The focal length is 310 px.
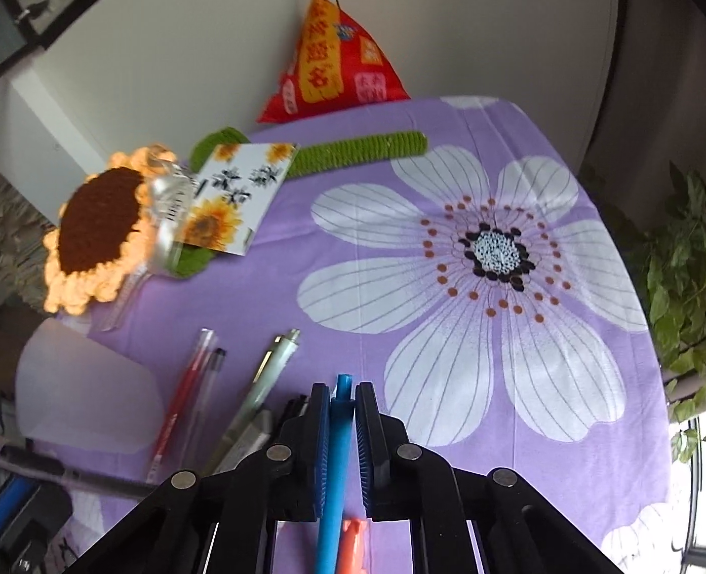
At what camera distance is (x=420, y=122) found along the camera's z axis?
27.4cm

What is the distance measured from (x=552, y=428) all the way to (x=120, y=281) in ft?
1.089

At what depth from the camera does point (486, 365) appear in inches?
6.31

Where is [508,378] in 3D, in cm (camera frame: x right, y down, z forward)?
(8.8, 5.0, 15.4)

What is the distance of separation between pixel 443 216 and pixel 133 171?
11.96 inches

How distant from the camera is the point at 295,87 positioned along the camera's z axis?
0.342 m

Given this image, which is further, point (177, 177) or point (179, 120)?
point (179, 120)

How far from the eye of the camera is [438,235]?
0.207 m

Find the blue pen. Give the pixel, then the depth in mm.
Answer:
(334, 497), 112 mm

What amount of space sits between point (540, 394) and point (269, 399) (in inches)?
6.27

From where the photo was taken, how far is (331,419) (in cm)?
11.9

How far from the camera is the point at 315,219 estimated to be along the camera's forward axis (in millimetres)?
233

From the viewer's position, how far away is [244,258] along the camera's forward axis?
0.750ft

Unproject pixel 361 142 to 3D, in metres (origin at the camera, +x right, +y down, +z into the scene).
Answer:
(0.008, -0.121, 0.241)

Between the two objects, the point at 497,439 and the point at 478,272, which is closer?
the point at 497,439

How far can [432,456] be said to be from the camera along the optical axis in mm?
74

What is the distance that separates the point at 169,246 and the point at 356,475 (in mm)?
198

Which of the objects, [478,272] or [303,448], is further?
[478,272]
